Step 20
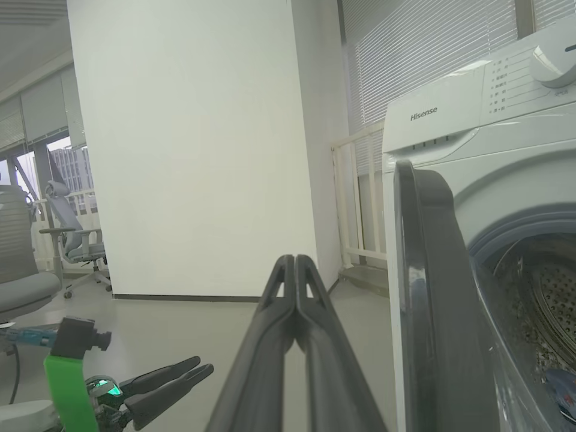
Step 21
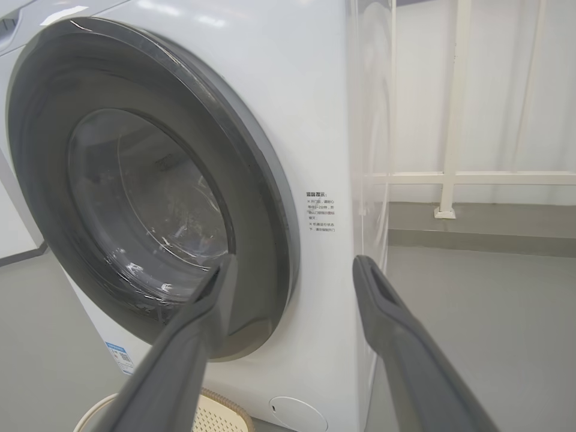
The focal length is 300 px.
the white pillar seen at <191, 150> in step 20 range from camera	182 centimetres
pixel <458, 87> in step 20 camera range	42 centimetres
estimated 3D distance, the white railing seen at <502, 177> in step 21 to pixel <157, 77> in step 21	105 centimetres
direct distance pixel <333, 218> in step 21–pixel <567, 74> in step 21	100 centimetres
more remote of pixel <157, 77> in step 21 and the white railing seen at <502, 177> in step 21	the white railing seen at <502, 177> in step 21
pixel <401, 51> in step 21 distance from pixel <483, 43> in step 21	23 centimetres
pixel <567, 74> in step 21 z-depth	81 centimetres
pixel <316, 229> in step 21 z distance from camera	32 centimetres
